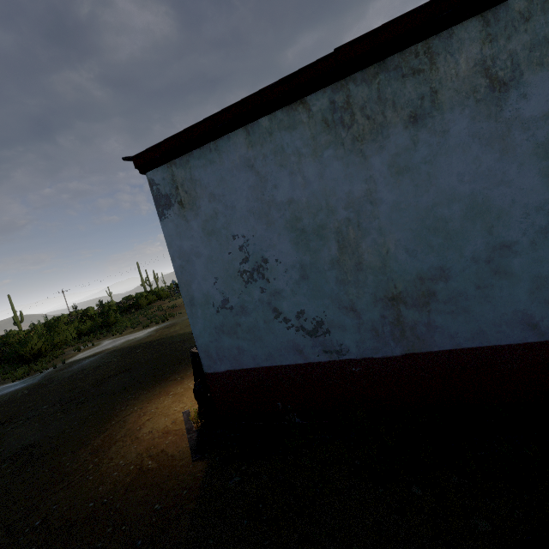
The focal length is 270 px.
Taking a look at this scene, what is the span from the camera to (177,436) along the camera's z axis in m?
4.36

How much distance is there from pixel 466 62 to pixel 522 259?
6.45ft

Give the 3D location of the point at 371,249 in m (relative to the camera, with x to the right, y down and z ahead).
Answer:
(1.12, -0.29, 3.17)

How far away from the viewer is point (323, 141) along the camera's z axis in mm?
3152

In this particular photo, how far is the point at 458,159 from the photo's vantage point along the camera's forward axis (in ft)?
9.00

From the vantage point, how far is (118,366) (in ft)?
35.6

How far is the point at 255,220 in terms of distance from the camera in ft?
11.8

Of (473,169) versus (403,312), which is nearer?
(473,169)

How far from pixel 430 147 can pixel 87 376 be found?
42.9 feet

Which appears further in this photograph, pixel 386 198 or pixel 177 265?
pixel 177 265

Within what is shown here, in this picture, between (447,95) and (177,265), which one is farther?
(177,265)

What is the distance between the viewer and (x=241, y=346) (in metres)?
4.01

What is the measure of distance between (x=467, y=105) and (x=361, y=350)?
280 centimetres

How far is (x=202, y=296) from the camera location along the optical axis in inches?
162

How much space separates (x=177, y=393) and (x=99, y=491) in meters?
2.53

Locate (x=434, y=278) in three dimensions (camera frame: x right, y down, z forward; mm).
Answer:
(1746, 42, 2996)

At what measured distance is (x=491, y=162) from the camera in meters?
2.66

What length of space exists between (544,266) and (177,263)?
14.3 ft

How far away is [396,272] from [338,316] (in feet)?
2.83

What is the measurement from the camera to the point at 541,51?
7.90 ft

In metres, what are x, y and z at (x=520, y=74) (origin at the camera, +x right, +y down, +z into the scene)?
(2.22, -1.81, 2.48)
